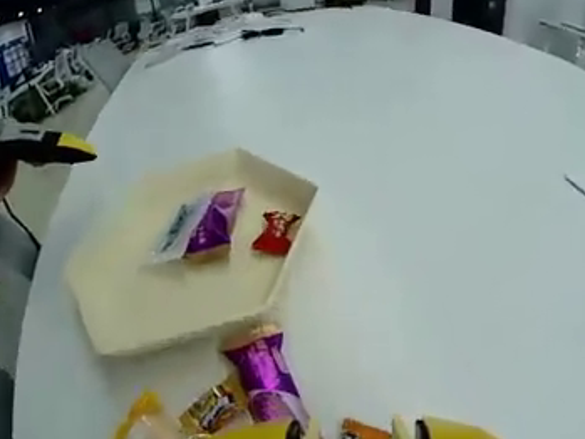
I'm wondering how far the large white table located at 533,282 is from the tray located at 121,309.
12.4 in
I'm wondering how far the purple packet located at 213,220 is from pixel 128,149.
12.5 in
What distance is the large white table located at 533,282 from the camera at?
8.2 in
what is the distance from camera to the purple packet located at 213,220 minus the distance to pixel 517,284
2.6 in
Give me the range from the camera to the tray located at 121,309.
9.9 in
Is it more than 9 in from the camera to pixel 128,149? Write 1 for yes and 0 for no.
1
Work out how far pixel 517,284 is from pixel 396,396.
4.9 in
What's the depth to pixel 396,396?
6.7 in
